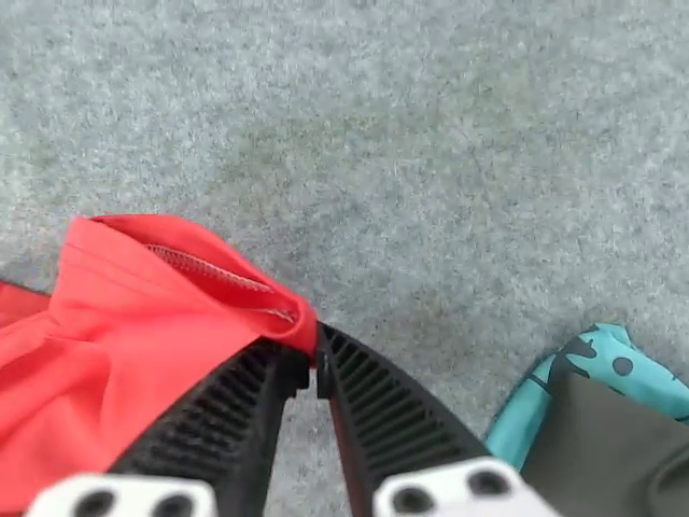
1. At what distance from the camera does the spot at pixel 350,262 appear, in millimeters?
258 millimeters
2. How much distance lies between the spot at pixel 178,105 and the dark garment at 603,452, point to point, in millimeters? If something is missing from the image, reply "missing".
270 millimeters
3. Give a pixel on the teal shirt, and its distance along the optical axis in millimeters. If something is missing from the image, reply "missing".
537,394, 255 millimeters
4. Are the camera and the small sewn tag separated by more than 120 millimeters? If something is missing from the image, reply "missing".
missing
